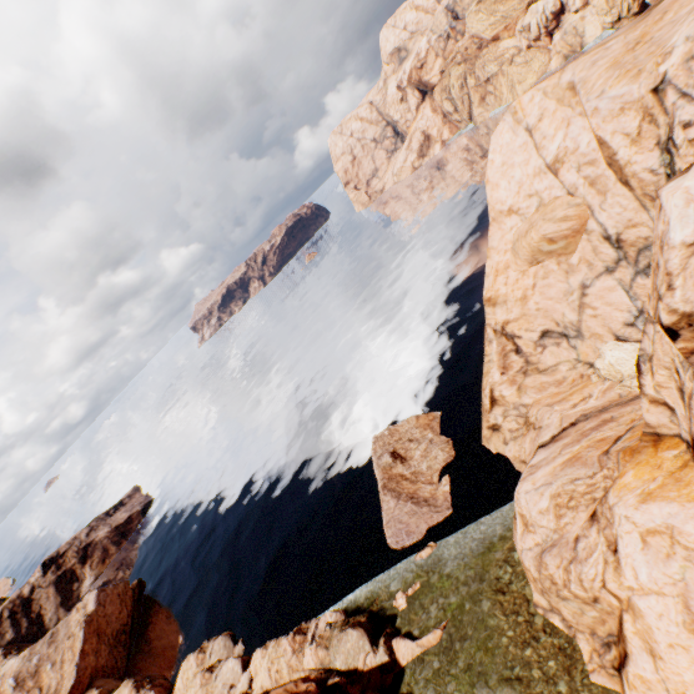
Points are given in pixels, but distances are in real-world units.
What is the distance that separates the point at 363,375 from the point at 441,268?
22.8 m

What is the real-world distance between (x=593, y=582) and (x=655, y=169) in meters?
17.7

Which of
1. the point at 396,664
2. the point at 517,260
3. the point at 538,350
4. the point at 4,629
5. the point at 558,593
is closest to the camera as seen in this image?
the point at 558,593

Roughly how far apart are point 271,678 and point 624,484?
26.1m

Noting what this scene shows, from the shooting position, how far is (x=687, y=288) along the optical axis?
12.0 meters

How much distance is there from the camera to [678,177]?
551 inches

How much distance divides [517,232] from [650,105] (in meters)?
12.2

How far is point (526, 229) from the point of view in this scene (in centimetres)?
2838

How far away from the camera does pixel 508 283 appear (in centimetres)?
3213

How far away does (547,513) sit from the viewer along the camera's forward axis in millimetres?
20197

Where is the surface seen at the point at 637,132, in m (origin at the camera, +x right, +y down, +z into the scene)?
(12.77, -9.35, 18.43)

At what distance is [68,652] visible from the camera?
4675 cm

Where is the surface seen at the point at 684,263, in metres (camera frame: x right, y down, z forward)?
(9.88, -2.38, 12.07)

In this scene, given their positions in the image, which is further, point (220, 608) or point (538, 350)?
point (220, 608)

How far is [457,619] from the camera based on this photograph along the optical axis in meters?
23.2

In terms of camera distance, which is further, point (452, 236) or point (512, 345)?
point (452, 236)

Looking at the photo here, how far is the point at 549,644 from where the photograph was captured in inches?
736

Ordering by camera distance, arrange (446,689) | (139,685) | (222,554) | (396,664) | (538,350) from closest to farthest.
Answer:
(446,689)
(396,664)
(538,350)
(139,685)
(222,554)

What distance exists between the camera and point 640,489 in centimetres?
1493

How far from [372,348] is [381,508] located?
99.4 ft

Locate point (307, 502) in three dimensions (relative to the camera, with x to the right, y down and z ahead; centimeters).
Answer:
(-467, 1852, 4623)

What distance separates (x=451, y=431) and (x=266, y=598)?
25325mm

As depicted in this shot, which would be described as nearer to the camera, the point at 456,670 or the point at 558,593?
the point at 558,593
